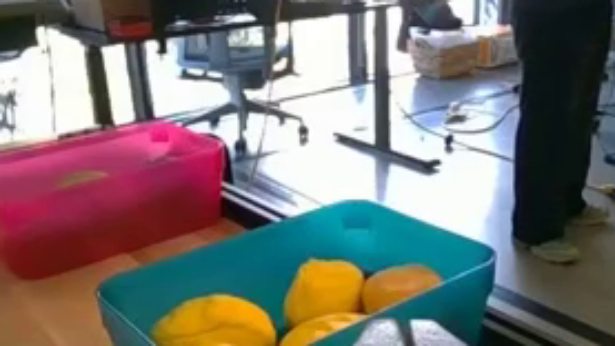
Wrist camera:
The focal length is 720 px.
Could you check if the point at [72, 100] is closer to the camera than 600cm? Write 1 for yes and 0 for no. Answer: 1
How far is the point at [303, 16] from where the picture was taken (cm)? Answer: roughly 288cm
What depth would a depth sensor at the camera report for the point at [376, 1] (cm)? Answer: roughly 316cm
What's the additional depth of the point at [560, 307] compared with the point at [156, 147] (cm)? Answer: roughly 148cm
